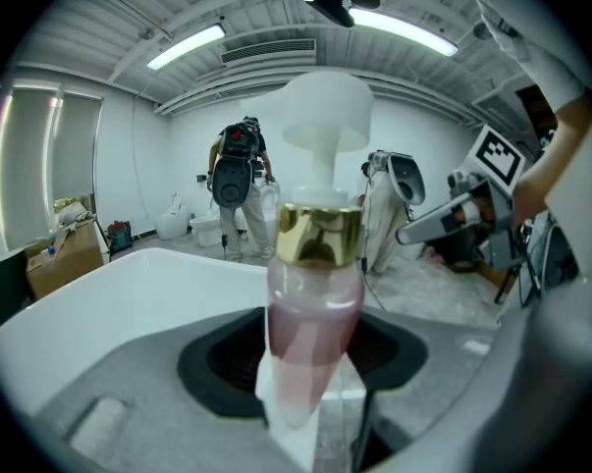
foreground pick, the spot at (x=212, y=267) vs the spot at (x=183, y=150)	The spot at (x=212, y=267).
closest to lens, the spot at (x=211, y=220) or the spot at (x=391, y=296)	The spot at (x=391, y=296).
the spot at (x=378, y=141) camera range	6.4 ft.
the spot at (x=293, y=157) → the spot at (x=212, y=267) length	7.3 ft.
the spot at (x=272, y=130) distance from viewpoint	6.8 ft.
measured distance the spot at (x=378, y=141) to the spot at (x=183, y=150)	11.9 ft.
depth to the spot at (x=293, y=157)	7.2 ft.
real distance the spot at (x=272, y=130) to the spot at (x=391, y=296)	9.2 ft.
